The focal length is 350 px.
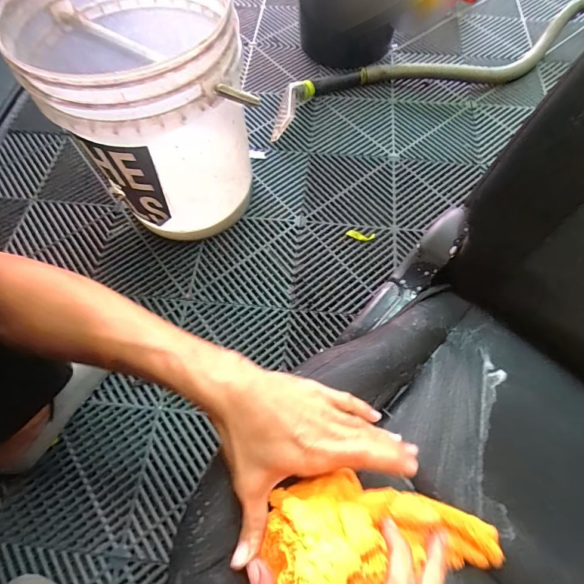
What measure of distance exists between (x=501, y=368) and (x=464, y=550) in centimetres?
20.1

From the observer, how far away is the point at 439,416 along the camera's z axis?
1.247 feet

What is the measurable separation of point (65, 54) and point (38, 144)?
37.0cm

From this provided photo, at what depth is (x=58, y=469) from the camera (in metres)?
0.583

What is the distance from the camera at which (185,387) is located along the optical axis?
0.980 ft

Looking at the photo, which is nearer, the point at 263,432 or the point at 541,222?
the point at 263,432

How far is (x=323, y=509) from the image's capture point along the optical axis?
10.99 inches

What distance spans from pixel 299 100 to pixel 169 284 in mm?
556

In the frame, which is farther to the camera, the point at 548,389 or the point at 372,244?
the point at 372,244

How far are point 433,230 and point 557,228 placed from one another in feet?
0.437

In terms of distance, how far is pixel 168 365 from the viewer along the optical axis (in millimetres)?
302

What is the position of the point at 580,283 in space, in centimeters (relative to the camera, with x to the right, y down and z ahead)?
(33.4, -1.1, 39.9)

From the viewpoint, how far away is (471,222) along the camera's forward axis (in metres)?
0.412

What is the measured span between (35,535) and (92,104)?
0.607 m

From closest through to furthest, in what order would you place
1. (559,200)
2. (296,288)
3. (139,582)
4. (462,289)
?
(559,200), (462,289), (139,582), (296,288)

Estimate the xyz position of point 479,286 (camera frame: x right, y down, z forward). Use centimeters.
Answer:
(24.0, -0.8, 44.6)

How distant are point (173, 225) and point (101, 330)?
1.401 feet

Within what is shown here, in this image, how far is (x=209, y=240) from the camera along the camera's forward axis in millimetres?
743

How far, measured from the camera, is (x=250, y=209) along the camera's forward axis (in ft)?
2.522

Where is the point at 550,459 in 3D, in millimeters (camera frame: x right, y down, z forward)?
(268, 172, 366)

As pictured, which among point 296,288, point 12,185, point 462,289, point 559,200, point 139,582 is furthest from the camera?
point 12,185

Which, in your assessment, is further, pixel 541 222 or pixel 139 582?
pixel 139 582

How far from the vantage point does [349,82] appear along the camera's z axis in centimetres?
88.9
